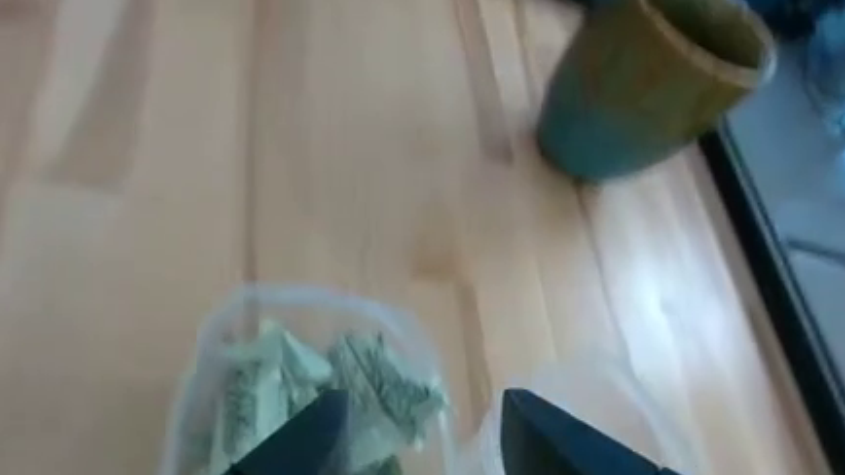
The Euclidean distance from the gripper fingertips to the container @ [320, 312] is 17.0cm.
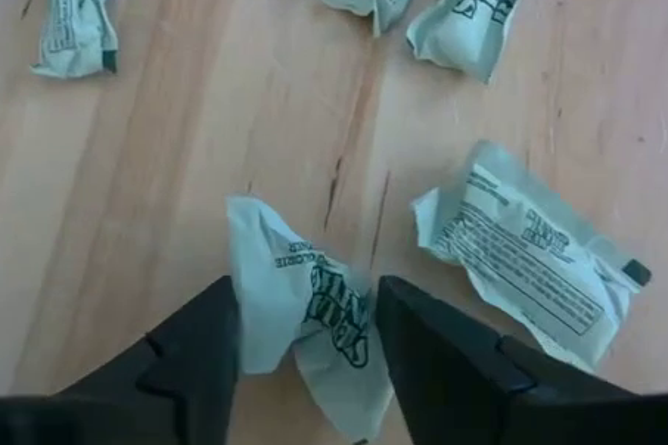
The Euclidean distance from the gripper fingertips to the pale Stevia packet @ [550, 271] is 5.1cm.
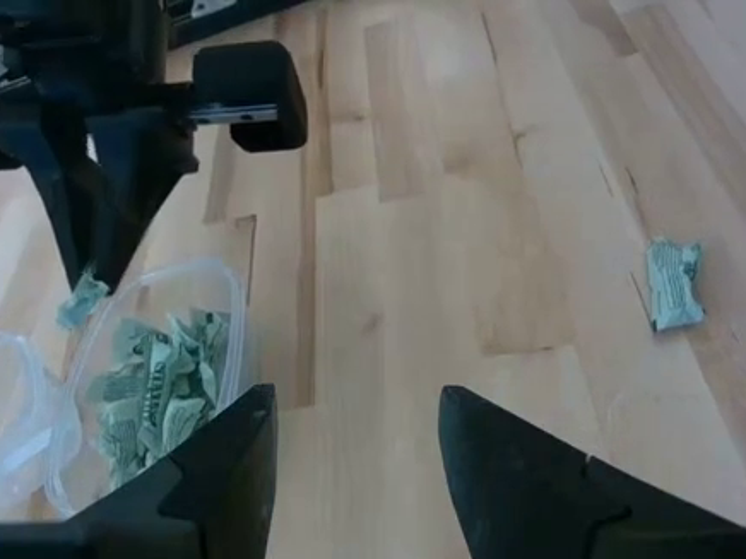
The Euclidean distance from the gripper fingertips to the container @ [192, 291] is 27.7cm.
